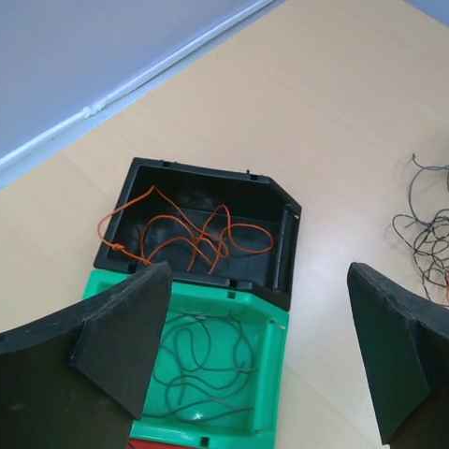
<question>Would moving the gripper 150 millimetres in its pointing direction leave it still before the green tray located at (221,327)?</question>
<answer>No.</answer>
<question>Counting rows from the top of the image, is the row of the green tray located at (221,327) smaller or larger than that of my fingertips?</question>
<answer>The row number is larger for the green tray located at (221,327).</answer>
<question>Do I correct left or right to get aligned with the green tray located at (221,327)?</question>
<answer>Relative to the end effector, the green tray located at (221,327) falls on the left.</answer>
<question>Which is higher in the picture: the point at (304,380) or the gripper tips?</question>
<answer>In the picture, the gripper tips appear higher than the point at (304,380).</answer>
